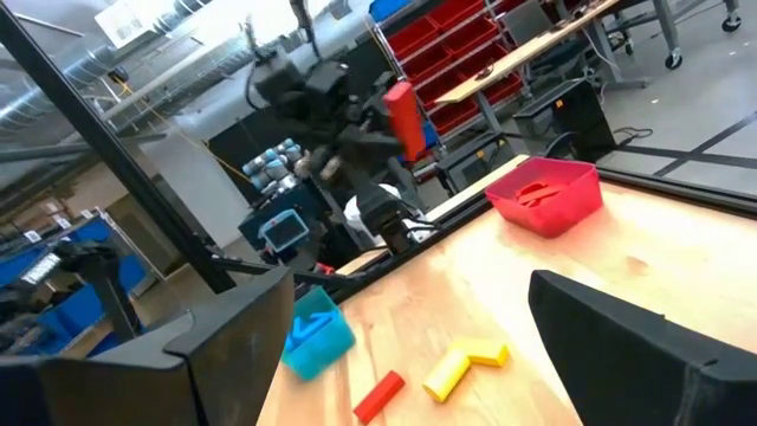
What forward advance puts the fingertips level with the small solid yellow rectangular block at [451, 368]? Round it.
28 centimeters
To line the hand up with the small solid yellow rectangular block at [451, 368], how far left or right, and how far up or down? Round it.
8 centimeters to the right, 28 centimeters down
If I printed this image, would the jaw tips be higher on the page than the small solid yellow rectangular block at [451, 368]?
yes
